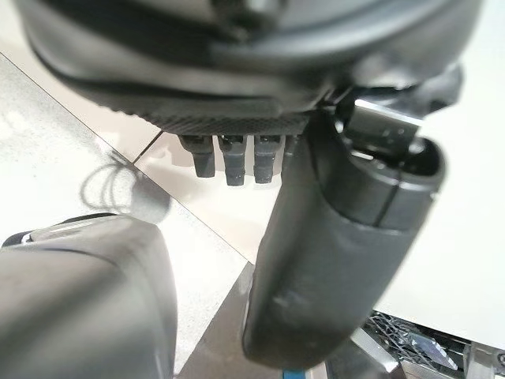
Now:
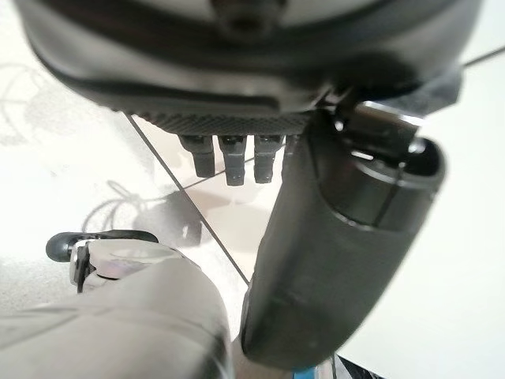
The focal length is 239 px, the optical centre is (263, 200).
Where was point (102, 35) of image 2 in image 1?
on the gripper
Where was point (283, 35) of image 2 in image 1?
on the gripper
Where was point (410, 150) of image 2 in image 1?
on the gripper
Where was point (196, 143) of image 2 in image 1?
on the gripper
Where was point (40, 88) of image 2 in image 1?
out of view
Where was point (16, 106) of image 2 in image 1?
out of view
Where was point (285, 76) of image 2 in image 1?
on the gripper
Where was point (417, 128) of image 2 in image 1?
on the gripper
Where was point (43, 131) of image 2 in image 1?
out of view
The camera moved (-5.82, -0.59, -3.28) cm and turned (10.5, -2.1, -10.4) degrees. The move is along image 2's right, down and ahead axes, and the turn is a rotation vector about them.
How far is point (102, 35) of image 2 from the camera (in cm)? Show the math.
Match in image 1: it moves with the camera, so can't triangulate
Depth ≈ 4.5 cm
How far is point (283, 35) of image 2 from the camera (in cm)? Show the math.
Match in image 1: it moves with the camera, so can't triangulate
Depth ≈ 4.4 cm
